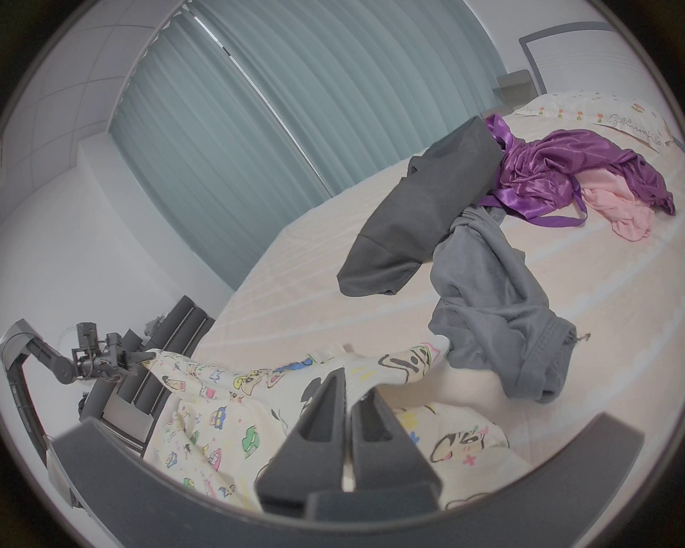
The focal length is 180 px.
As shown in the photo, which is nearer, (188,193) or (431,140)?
(431,140)

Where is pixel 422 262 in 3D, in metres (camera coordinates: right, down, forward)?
(0.110, -0.016, 0.241)

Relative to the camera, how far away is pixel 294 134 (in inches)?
42.39

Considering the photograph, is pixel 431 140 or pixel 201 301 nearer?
pixel 431 140

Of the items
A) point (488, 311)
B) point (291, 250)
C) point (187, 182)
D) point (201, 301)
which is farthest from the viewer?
point (201, 301)

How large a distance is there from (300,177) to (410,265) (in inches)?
51.96

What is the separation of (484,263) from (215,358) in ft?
1.830

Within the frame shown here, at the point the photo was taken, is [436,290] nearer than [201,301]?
Yes

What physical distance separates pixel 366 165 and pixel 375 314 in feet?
4.115

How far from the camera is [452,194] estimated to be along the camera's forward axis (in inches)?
7.13

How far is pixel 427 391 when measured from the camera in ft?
0.428

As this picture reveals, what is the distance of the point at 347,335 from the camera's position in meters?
0.225

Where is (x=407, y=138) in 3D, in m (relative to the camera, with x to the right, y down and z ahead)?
(0.437, -0.912, 1.029)

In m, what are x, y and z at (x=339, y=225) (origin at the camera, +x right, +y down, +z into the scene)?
(-0.009, -0.157, 0.580)

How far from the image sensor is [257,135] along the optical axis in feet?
3.574

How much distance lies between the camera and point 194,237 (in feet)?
5.577

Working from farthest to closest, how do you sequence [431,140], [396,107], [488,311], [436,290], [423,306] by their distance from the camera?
[431,140]
[396,107]
[423,306]
[436,290]
[488,311]

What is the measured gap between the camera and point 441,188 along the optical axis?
0.610 ft

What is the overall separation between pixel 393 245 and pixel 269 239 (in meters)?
1.667

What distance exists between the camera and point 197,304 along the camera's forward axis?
170.4 centimetres

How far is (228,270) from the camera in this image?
1995mm

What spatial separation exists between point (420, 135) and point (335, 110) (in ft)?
1.941

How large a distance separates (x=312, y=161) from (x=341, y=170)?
217 millimetres
